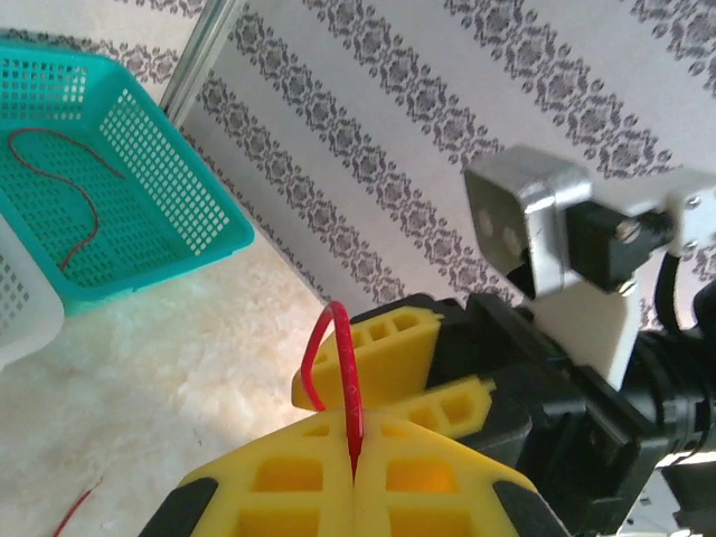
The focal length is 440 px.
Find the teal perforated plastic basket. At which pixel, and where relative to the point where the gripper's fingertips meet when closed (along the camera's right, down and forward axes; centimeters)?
[190,168], offset (-22.2, -17.8, 51.3)

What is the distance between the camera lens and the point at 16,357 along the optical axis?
0.334m

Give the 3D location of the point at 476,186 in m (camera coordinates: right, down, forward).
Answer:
(0.045, -0.031, 0.157)

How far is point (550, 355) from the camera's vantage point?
154mm

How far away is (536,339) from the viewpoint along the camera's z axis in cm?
16.3

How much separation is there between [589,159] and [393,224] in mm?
297

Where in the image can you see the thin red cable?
[351,392]

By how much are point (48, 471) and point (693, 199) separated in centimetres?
49.5

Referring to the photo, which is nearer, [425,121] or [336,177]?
[425,121]

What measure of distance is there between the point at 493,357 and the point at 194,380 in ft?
1.453

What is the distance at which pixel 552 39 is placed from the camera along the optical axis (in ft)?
1.791

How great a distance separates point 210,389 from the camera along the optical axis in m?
0.535

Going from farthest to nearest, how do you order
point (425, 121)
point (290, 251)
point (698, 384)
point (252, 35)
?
point (290, 251), point (252, 35), point (425, 121), point (698, 384)

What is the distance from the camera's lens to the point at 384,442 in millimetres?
76

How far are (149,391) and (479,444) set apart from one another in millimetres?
456

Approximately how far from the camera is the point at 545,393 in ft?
0.445

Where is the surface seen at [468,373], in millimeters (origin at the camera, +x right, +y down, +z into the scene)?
(50, 43, 186)

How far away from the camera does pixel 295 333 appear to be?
0.680 metres

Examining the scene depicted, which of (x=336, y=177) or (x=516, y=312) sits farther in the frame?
(x=336, y=177)
